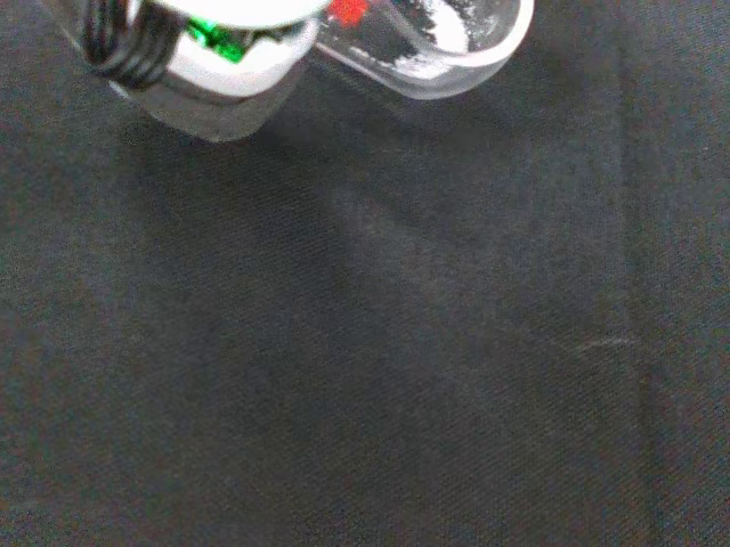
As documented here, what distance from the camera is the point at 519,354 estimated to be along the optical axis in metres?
0.126

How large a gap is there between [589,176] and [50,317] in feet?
0.348

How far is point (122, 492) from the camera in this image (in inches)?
4.00

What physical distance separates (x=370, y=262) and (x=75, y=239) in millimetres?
49

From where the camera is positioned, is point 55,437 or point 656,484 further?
point 656,484

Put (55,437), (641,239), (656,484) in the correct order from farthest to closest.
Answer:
(641,239), (656,484), (55,437)

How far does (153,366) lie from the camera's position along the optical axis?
0.359 ft

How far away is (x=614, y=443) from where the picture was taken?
0.124 meters

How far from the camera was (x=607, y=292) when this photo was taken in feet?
0.447

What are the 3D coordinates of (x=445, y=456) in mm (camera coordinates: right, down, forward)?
(13, 30, 115)

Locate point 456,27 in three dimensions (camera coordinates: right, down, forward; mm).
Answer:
(19, -52, 148)

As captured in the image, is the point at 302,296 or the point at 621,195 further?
the point at 621,195

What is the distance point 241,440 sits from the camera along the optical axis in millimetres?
108

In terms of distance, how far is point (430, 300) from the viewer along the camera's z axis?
4.96 inches

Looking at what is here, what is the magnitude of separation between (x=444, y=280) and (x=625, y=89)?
69 mm

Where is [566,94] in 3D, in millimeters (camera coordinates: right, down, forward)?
(44, -40, 154)

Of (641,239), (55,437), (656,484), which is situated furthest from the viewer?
(641,239)

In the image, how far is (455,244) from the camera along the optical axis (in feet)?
0.433

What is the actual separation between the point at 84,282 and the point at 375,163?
5.7 centimetres

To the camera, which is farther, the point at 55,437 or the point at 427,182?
the point at 427,182

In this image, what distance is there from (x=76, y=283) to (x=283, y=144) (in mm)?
44

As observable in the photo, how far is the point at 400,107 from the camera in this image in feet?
0.464

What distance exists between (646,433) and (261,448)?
6.9 cm
